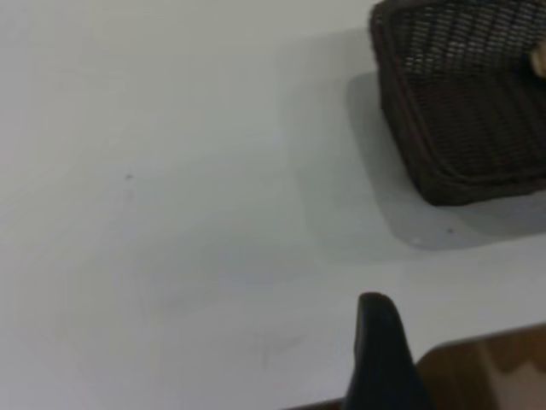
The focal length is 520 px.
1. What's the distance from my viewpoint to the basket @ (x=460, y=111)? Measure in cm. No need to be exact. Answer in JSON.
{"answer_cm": 51}
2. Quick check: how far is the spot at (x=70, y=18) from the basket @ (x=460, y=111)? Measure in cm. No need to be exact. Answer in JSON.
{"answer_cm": 42}
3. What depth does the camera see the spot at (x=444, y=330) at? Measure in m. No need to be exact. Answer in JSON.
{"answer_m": 0.42}
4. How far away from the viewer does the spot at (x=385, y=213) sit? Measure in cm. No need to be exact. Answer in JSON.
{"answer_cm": 47}
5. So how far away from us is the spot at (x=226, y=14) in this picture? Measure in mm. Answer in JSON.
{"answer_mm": 579}
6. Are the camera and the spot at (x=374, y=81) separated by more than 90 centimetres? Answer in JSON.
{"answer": false}
